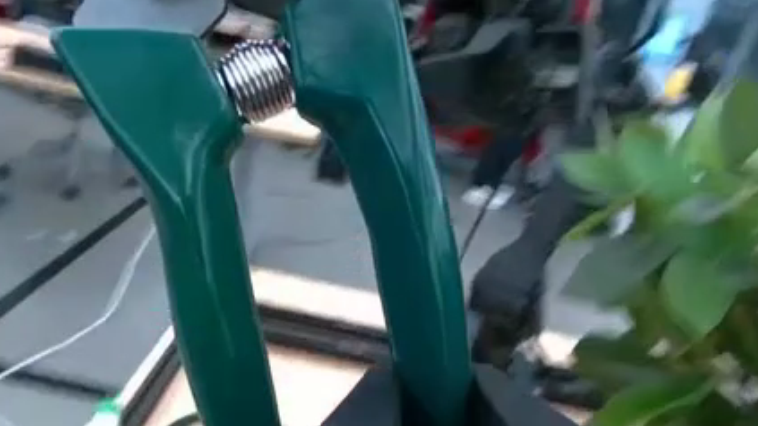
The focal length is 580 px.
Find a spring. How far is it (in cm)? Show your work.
Pixel: (253, 68)
Opposite edges: (242, 42), (278, 113)
Apparent span = √((278 - 242)² + (113 - 42)²) = 80 px
Actual span ≈ 1.2 cm
Distance = focal length × actual span / apparent span = 580 × 1.2 / 80 = 8.7 cm
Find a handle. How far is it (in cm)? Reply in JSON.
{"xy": [140, 72], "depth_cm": 8.5}
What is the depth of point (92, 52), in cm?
8.4
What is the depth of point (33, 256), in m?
2.34
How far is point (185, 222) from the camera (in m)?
0.09
